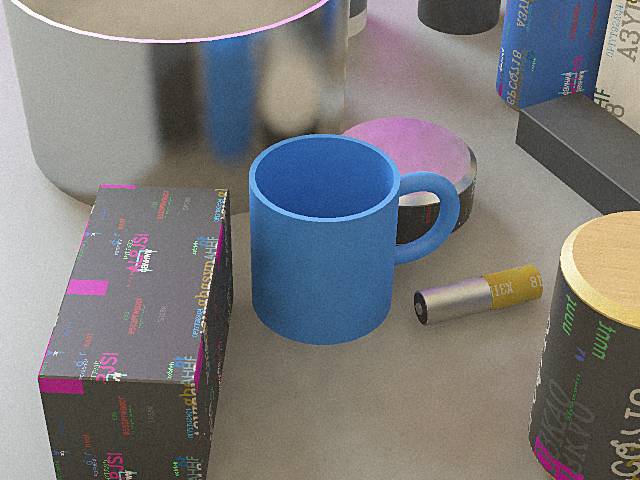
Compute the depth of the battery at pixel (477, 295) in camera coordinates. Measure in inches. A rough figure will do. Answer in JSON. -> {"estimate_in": 23}
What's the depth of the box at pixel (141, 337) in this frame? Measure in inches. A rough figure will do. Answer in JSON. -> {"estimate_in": 19}
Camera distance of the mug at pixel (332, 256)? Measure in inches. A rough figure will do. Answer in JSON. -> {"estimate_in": 21}
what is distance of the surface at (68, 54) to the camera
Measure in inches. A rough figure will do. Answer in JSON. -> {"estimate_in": 24}
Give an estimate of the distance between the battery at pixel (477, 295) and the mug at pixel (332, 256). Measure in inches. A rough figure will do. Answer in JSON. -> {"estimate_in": 3}
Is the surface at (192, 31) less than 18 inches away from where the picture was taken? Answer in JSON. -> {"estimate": false}
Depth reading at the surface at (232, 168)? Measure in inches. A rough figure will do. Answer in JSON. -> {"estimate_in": 25}
